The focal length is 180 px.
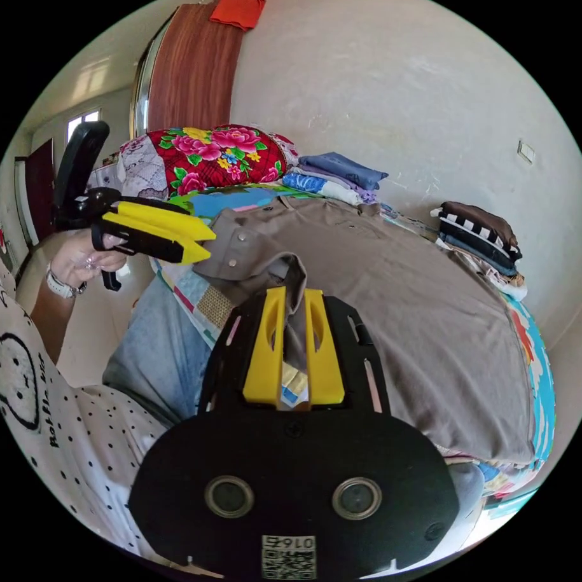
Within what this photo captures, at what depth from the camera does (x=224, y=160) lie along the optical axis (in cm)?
60.0

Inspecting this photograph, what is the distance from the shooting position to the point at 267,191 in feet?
2.16

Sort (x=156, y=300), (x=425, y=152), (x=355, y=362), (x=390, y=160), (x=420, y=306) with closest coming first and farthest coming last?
(x=355, y=362) < (x=420, y=306) < (x=156, y=300) < (x=425, y=152) < (x=390, y=160)

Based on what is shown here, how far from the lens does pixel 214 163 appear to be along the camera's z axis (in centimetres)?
56.3

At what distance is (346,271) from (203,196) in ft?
1.76

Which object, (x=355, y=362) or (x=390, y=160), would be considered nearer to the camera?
(x=355, y=362)

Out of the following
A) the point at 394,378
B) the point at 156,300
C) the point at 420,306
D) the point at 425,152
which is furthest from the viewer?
the point at 425,152

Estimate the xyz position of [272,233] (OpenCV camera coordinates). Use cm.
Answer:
(-3.8, -12.0, 36.0)

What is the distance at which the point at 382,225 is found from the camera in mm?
518

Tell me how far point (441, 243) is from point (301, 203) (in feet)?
1.68

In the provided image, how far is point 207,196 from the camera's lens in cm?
51.8

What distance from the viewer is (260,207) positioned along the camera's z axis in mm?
482

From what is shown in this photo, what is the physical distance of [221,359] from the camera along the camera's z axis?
0.07 meters

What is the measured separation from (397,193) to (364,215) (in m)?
0.42

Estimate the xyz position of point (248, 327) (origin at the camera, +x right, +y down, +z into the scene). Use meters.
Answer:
(-0.021, 0.018, 0.086)

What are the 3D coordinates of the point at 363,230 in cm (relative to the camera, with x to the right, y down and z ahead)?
(19.9, -16.7, 45.6)

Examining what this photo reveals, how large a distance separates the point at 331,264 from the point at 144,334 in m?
0.41

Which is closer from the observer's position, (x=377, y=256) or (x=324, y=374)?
(x=324, y=374)

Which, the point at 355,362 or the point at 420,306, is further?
the point at 420,306

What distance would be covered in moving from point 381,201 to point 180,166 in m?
0.94

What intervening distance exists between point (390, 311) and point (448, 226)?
0.52 meters

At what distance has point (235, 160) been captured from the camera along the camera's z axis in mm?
636

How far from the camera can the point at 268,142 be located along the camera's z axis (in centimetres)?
75.0
